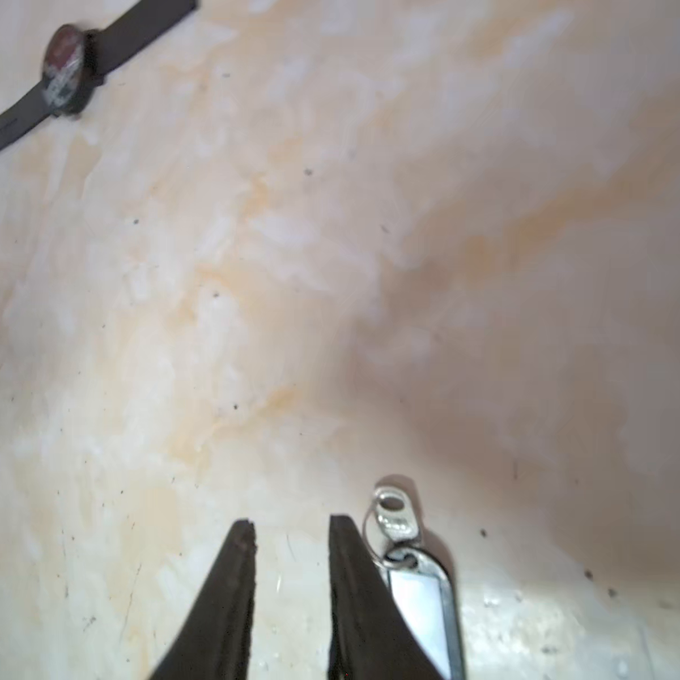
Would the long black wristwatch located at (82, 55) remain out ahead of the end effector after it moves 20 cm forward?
No.
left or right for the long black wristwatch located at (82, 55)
left
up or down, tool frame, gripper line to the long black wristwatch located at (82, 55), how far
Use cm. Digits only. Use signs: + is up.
11.8
